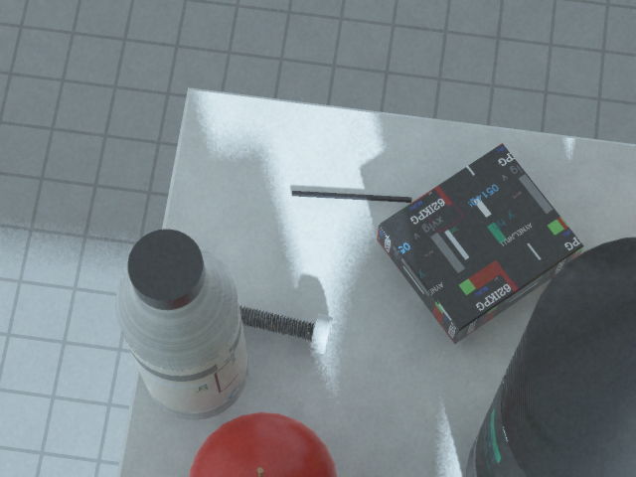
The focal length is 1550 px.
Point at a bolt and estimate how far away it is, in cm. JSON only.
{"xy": [291, 326], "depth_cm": 76.1}
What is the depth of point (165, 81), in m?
1.594
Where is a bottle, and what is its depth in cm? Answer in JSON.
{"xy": [183, 325], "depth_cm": 63.5}
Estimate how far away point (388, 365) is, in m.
0.767
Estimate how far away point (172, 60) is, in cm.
160.3
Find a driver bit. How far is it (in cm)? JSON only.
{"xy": [352, 196], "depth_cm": 79.4}
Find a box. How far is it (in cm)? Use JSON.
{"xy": [478, 242], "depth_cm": 76.2}
